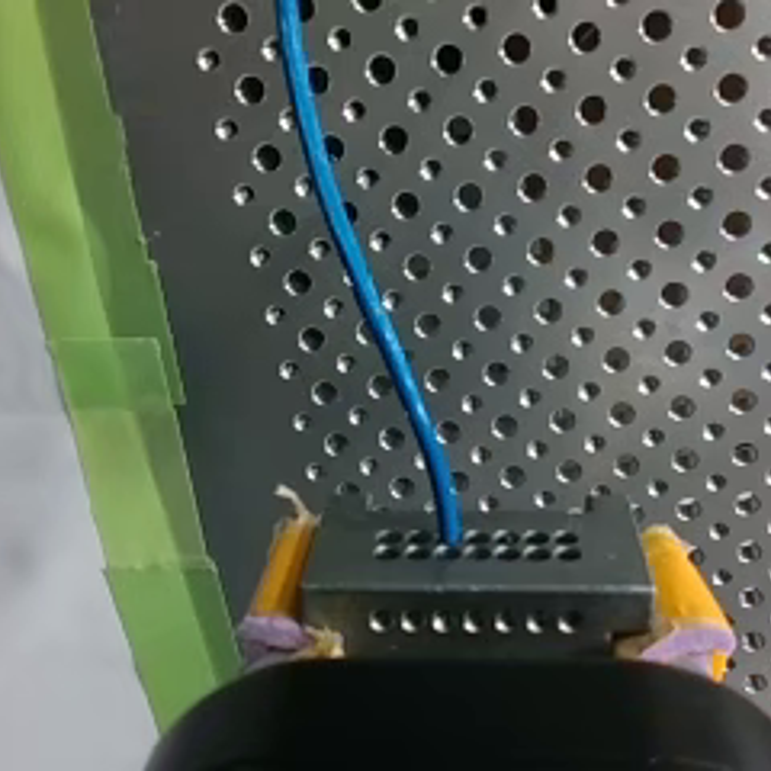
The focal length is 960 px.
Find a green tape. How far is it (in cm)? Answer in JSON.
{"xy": [33, 53], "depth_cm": 28.3}
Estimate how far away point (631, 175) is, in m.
0.291
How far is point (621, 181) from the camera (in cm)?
29.2
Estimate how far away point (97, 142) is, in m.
0.293
